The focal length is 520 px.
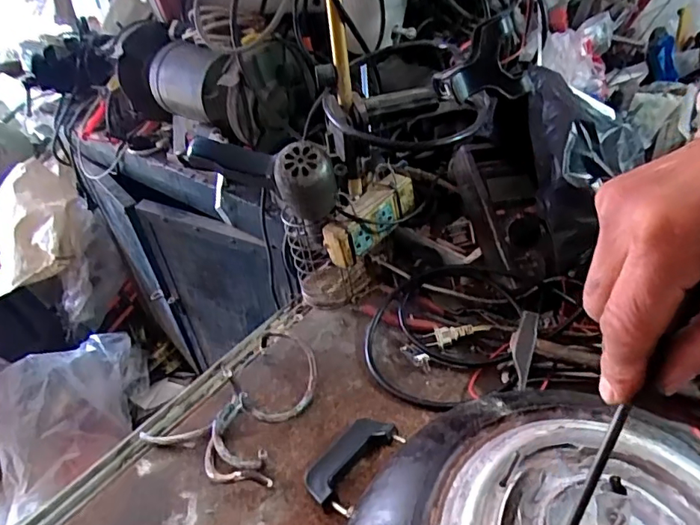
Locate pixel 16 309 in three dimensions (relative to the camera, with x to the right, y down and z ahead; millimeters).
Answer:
(-990, 141, 1555)

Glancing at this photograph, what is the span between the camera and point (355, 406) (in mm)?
556

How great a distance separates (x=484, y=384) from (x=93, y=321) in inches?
54.33

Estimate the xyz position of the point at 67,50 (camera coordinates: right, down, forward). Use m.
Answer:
(-0.671, -0.504, 1.244)

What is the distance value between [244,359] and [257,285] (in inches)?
13.63

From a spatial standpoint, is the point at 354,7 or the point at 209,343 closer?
the point at 354,7

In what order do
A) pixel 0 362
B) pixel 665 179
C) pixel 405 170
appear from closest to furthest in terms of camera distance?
pixel 665 179 < pixel 405 170 < pixel 0 362

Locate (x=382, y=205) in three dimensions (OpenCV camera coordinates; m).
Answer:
(0.039, -0.068, 0.621)

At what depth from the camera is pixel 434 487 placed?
359 millimetres

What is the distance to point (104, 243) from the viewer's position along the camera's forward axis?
5.074 feet

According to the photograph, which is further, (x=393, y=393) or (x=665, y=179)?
(x=393, y=393)

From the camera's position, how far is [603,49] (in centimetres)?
83.5

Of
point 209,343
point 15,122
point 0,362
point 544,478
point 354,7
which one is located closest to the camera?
point 544,478

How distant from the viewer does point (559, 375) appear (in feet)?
1.849

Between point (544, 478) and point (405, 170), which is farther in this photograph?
point (405, 170)

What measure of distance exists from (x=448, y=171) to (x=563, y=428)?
0.449 metres

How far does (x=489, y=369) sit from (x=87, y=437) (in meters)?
1.224

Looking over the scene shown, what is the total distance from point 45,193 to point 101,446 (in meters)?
0.736

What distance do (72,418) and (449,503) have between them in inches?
56.32

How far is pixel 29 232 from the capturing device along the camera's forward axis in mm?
1527

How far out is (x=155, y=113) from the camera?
41.21 inches

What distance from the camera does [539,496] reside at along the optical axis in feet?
1.092

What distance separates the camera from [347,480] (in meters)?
0.497
